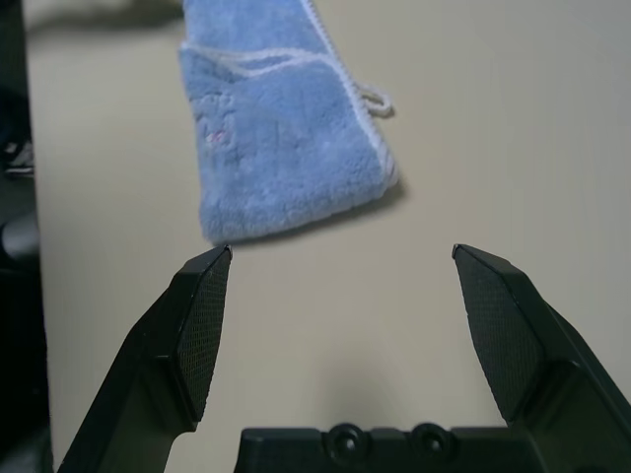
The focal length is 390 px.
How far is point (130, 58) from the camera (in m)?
0.34
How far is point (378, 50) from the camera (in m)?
0.30
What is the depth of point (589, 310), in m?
0.20
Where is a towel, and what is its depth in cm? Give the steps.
Position in the image: (292, 150)
Edges: (195, 122), (385, 98)
Size in the image = √((385 - 195)² + (122 - 98)²) = 192 px
Physical size ≈ 13.7 cm
Distance from the camera = focal length × physical size / size in the image = 390 × 13.7 / 192 = 27.8 cm
